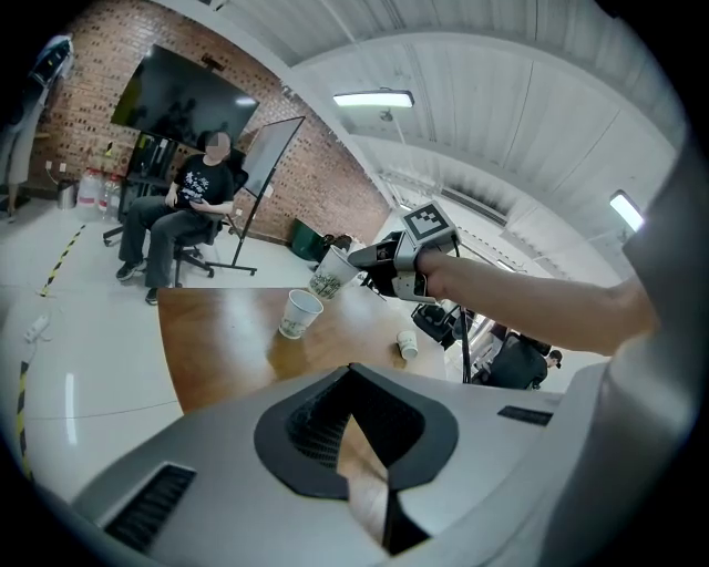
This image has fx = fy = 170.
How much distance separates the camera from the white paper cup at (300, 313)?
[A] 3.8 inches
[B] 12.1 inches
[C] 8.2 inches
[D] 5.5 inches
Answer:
[B]
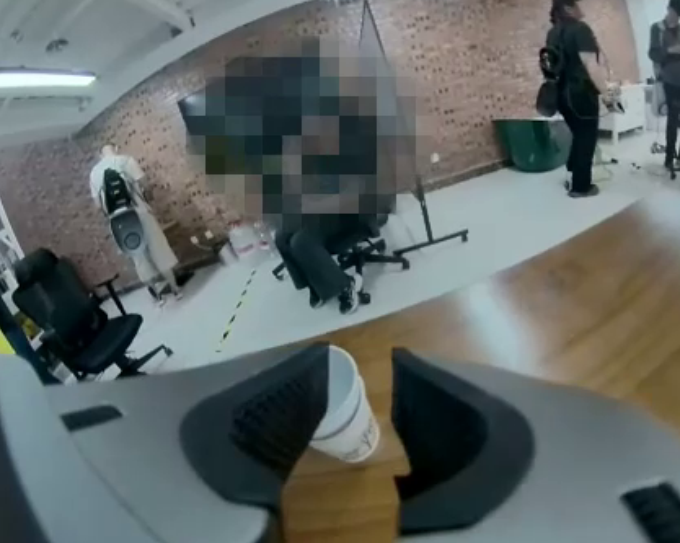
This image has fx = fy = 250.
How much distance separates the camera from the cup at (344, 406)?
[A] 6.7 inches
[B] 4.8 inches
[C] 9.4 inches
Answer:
[A]
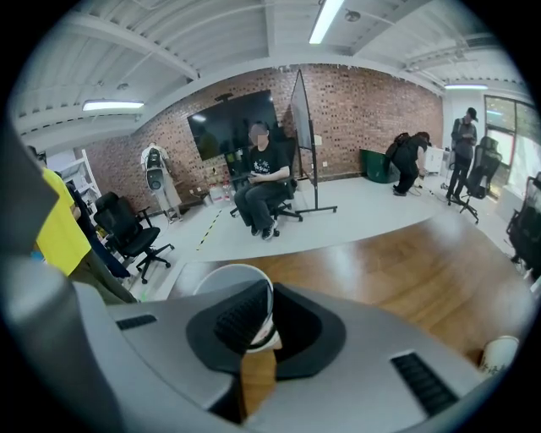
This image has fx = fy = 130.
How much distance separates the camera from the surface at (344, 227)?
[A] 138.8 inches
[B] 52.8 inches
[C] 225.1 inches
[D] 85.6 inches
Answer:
[B]
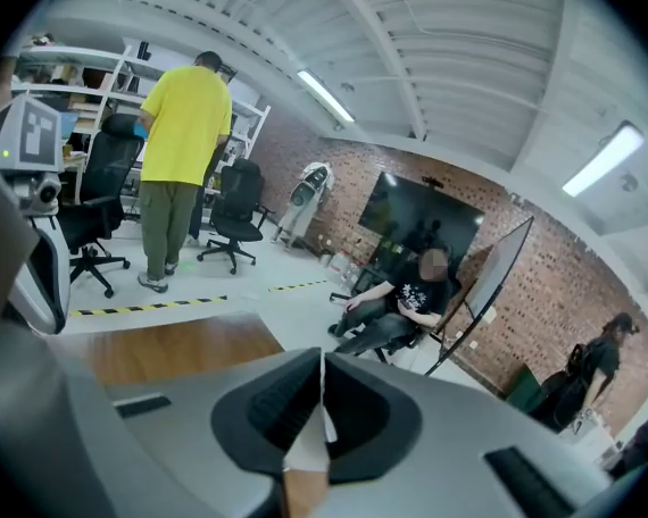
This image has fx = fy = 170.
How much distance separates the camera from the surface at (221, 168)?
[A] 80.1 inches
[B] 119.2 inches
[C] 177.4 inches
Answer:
[A]
